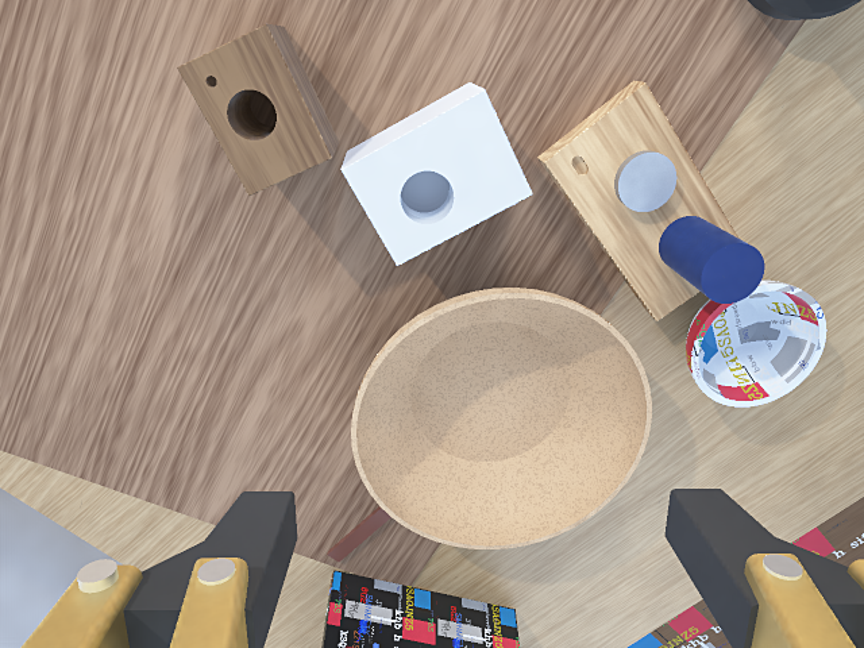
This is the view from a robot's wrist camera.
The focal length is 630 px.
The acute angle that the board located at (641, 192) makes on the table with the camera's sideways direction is 51 degrees.
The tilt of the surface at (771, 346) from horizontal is 50 degrees.
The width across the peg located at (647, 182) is 35 millimetres.
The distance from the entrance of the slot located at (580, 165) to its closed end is 3 millimetres.
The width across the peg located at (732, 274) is 35 millimetres.
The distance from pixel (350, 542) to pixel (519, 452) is 152 millimetres.
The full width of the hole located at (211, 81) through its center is 5 millimetres.
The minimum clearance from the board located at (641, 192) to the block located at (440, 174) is 18 millimetres.
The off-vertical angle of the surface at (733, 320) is 90 degrees.
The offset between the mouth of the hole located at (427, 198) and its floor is 25 millimetres.
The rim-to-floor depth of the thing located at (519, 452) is 49 millimetres.
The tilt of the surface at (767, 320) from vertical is 47 degrees.
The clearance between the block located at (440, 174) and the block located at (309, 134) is 7 millimetres.
